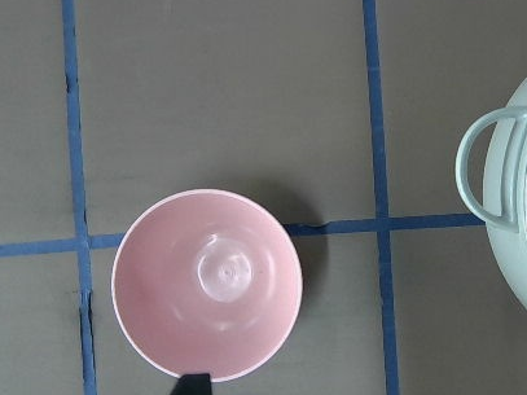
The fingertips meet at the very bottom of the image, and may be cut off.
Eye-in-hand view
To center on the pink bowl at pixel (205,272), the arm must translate left.
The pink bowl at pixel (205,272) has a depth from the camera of 46.4 cm.
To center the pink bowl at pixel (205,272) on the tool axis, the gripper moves 12.1 cm left and 5.3 cm down.
